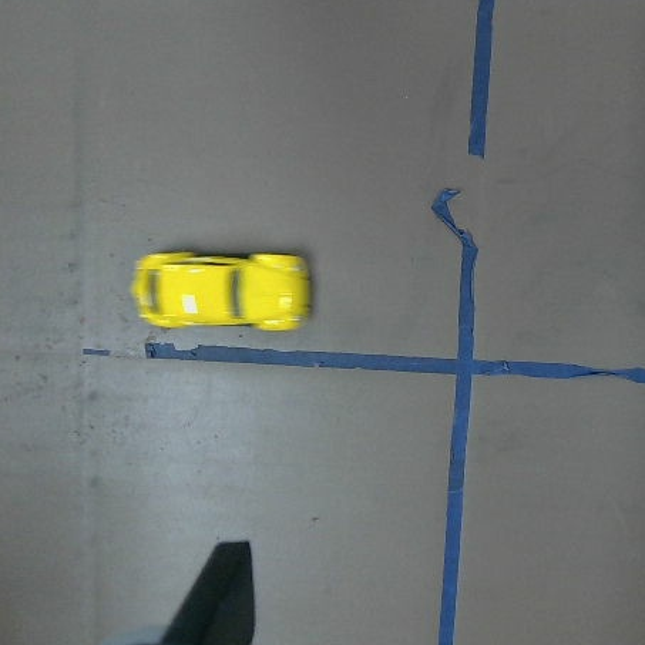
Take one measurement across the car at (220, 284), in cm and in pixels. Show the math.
Physical size ≈ 4.4 cm
Edges: (220, 326), (221, 256)
Size in pixels = √((221 - 220)² + (326 - 256)²) = 70 px
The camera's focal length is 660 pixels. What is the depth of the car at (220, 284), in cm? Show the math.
Distance from the camera = focal length · physical size / size in pixels = 660 · 4.4 / 70 = 41.5 cm
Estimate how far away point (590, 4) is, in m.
0.401
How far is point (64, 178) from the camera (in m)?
0.421
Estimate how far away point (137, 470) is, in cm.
44.4
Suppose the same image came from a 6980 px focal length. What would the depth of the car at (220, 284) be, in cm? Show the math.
Distance from the camera = focal length · physical size / size in pixels = 6980 · 4.4 / 70 = 438.7 cm
